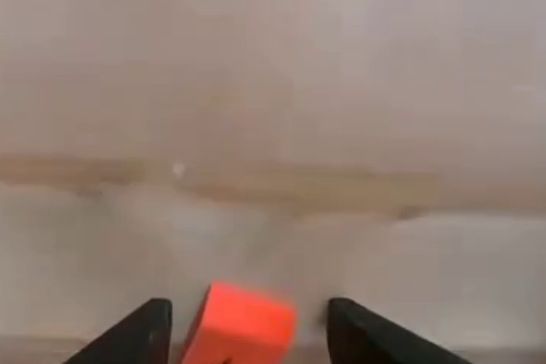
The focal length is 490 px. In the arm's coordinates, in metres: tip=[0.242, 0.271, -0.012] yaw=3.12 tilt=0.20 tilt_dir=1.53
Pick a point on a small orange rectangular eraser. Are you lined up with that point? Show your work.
Small orange rectangular eraser: at (242, 333)
Spot straight below the gripper: (252, 308)
Offset right in the image ≈ -0.002 m
Offset up in the image ≈ -0.005 m
Image right, in the arm's axes = (cos(yaw), sin(yaw)) = (cos(3.12), sin(3.12)) = (-1.000, 0.022)
Image up, in the arm's axes = (-sin(yaw), cos(yaw)) = (-0.022, -1.000)
Move = offset right · image right + offset up · image up = -0.002 · (-1.000, 0.022) + (-0.005) · (-0.022, -1.000) = (0.002, 0.005) m
Target = tip + move = (0.242, 0.271) + (0.002, 0.005) = (0.244, 0.276) m
Distance to move = √(0.002² + 0.005²) = 0.005 m
Lined up (within 0.02 m)? 0.005 < 0.02, so yes
